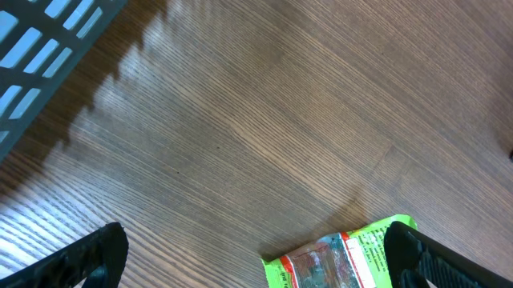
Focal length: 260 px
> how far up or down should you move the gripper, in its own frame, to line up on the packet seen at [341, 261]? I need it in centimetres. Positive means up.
-15.5
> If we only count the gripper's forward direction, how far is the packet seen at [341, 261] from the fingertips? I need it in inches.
4.6
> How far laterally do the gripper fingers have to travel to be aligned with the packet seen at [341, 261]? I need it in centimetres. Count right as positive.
+8.7
